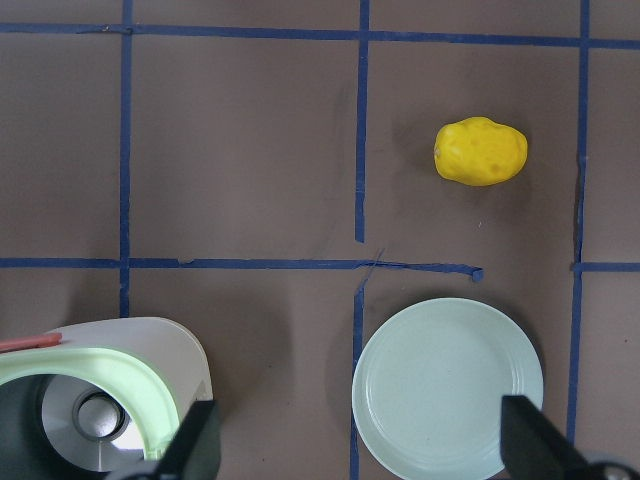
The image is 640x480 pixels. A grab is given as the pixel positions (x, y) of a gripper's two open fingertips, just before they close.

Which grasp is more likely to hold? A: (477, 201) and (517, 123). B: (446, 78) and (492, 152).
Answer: A

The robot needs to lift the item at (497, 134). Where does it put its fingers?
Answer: [[464, 194], [488, 112]]

